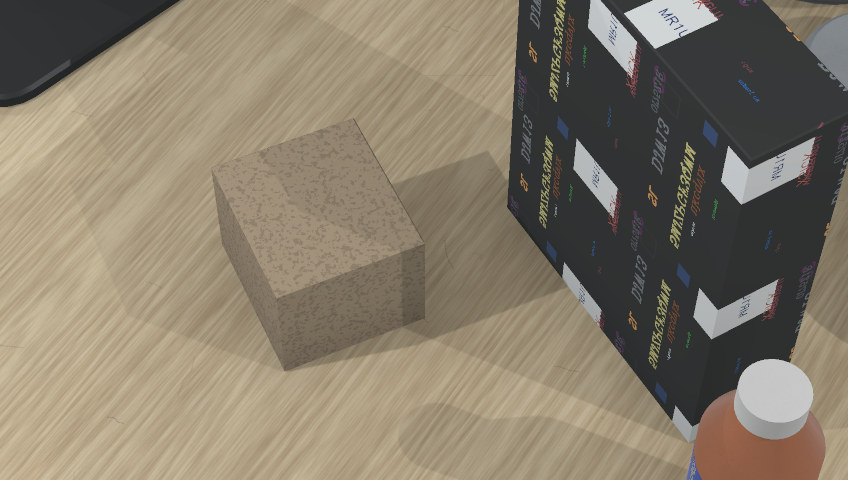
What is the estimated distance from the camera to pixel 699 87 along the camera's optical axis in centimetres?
74.6

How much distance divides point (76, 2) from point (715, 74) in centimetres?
43.6

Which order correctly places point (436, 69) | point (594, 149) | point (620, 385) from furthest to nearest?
point (436, 69)
point (620, 385)
point (594, 149)

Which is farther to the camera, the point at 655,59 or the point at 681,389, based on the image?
the point at 681,389

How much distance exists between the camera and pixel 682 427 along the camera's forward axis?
35.22 inches

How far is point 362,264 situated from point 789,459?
0.728 feet

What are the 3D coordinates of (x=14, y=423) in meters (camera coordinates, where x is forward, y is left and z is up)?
(0.903, 0.195, -0.087)

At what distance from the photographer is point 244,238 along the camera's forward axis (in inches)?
35.22

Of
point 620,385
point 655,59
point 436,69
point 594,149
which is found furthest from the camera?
point 436,69

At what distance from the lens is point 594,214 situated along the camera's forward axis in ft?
2.891

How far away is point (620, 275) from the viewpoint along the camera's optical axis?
2.900 feet

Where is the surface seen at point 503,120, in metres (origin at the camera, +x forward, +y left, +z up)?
(1.014, -0.042, 0.064)

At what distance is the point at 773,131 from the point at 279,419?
0.295 metres

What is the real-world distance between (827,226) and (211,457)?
30.4 cm

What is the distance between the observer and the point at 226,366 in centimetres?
92.2

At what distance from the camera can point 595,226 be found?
34.88 inches

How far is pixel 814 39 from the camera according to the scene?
1002 mm

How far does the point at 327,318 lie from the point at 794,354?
229 mm

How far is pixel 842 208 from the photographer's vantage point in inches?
38.55

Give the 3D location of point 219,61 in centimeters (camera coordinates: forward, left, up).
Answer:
(103.9, 11.2, 9.8)

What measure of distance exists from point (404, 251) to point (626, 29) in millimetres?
172

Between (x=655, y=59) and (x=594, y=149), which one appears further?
(x=594, y=149)
